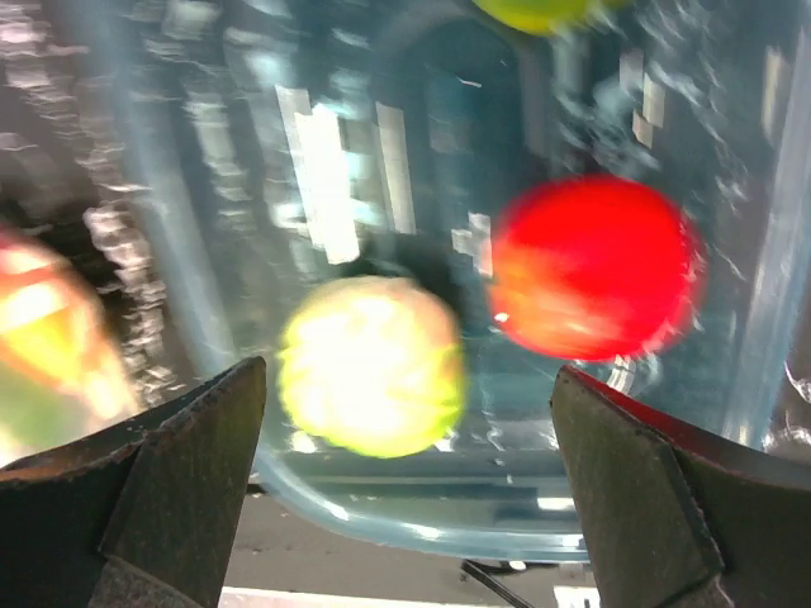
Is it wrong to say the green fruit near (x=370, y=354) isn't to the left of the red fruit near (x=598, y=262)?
Yes

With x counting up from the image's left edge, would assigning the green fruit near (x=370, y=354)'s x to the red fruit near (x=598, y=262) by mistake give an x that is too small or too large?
Too small

